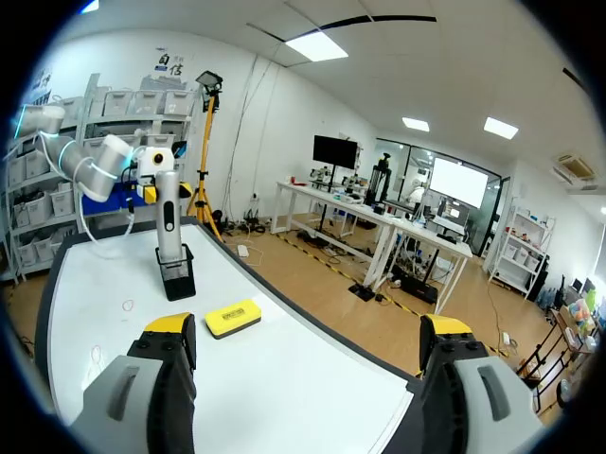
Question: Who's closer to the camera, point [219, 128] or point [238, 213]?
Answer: point [219, 128]

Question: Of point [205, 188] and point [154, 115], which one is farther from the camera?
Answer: point [205, 188]

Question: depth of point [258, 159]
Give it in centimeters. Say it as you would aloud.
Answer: two hundred ninety centimetres

